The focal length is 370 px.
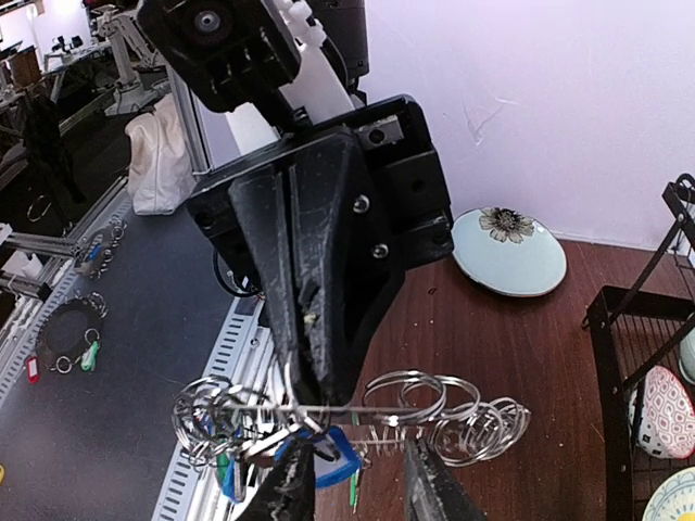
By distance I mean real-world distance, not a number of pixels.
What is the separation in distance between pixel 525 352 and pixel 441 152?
0.35m

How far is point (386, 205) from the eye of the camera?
0.482 ft

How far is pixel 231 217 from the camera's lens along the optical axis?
137mm

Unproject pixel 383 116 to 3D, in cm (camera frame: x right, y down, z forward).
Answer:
(1.2, -5.4, 13.4)

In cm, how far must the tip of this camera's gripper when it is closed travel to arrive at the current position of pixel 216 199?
10.1

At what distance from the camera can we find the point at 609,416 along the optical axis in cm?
32.9

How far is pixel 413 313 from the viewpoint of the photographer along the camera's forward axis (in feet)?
1.61

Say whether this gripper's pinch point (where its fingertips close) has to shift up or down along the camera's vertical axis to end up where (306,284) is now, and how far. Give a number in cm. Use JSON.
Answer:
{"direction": "up", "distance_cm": 4.8}

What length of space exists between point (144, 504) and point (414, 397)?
1.107 ft

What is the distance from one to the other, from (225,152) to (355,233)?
60.1 centimetres

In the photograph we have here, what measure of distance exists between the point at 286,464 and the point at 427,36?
0.56 meters

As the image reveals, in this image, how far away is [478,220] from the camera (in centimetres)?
59.7

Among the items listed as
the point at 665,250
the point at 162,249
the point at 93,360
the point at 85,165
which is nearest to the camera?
the point at 665,250

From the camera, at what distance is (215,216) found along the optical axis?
13.6 centimetres

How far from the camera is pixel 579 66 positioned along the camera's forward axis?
0.44m

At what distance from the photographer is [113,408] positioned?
378 mm

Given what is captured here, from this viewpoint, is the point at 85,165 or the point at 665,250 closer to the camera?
the point at 665,250

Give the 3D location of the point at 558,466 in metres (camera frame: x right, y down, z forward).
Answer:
(0.234, 0.237, 0.327)

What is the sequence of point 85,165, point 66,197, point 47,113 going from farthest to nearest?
1. point 85,165
2. point 66,197
3. point 47,113

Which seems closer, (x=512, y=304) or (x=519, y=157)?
(x=512, y=304)

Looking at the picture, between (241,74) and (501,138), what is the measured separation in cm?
55.2

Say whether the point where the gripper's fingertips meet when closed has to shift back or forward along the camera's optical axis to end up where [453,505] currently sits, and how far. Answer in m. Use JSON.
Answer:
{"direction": "back", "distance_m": 0.033}

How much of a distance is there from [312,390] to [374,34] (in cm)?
54.0

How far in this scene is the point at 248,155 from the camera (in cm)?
14.5

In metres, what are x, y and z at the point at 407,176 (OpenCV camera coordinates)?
(0.021, -0.031, 0.139)

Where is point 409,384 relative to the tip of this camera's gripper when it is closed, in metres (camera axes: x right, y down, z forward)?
(0.064, 0.092, 0.311)

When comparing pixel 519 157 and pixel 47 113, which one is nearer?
pixel 519 157
